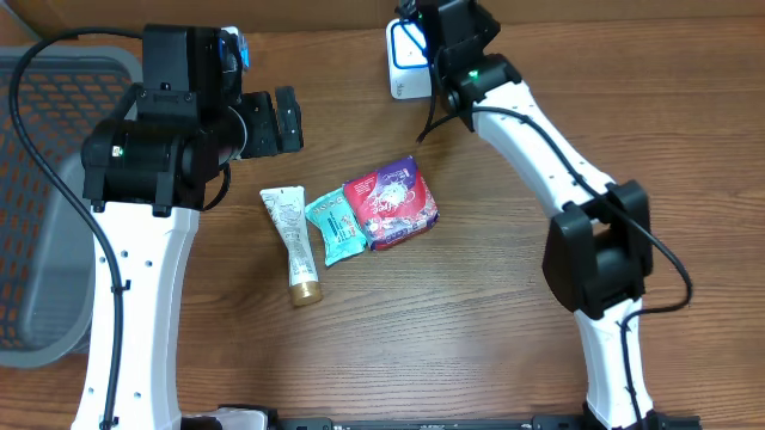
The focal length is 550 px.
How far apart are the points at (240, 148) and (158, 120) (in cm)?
10.6
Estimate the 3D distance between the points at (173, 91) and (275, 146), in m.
0.145
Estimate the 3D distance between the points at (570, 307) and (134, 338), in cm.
41.2
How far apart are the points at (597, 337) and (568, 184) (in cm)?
17.5
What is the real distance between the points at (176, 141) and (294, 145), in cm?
20.1
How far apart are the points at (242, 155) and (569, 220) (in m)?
0.333
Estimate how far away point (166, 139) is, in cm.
39.0
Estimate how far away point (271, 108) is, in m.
0.558
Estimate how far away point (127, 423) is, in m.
0.378
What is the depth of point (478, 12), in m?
0.744
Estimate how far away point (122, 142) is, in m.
0.391
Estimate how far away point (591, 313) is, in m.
0.554
